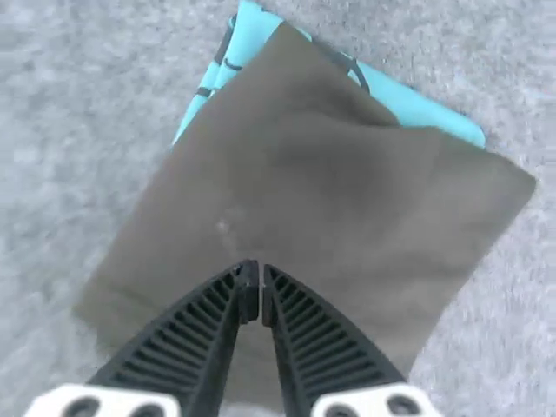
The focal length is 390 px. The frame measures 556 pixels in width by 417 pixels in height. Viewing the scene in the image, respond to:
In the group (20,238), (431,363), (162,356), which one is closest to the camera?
(162,356)

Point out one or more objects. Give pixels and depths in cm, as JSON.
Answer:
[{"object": "teal shirt", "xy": [408, 105], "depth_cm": 21.3}, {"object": "dark shirt", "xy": [313, 217], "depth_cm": 20.1}]

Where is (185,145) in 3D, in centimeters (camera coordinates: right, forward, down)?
(-4.8, 18.7, -3.0)

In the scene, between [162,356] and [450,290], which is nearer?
[162,356]

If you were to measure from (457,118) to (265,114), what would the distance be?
0.112 m

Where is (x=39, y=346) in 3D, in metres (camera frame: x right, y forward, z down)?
(-0.119, 0.188, 0.066)

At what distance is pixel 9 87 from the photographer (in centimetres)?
18.2

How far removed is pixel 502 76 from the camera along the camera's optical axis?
9.81 inches

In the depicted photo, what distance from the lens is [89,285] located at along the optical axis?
0.186 metres

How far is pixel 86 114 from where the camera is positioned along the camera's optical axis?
19.0 cm

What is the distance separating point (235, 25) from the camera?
19.2cm

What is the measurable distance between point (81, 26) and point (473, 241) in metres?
0.232

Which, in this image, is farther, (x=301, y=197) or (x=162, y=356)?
(x=301, y=197)

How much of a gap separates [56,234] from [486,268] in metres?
0.248

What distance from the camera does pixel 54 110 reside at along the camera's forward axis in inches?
7.35

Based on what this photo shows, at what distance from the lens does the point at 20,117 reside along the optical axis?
0.183 m

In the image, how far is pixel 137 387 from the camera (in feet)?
0.259

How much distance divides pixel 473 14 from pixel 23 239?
28.1cm
